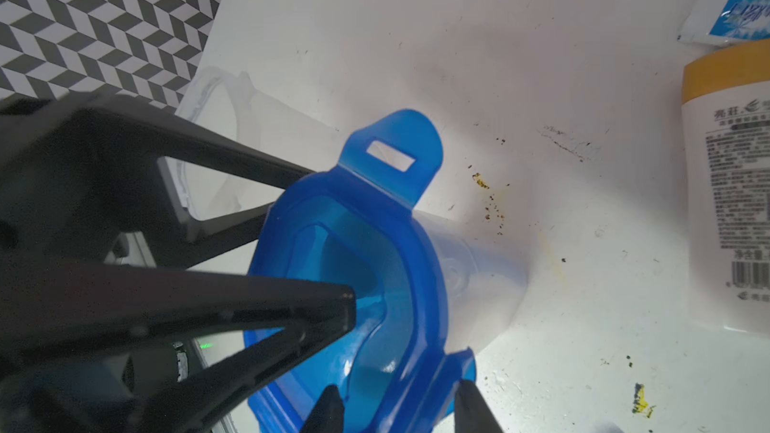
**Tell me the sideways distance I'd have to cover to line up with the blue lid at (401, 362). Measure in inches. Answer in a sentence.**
To line the gripper up with the blue lid at (401, 362), it needs to move 0.2in to the right.

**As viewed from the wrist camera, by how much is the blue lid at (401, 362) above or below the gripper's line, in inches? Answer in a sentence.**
In the wrist camera image, the vertical offset of the blue lid at (401, 362) from the gripper's pointing line is 0.5in up.

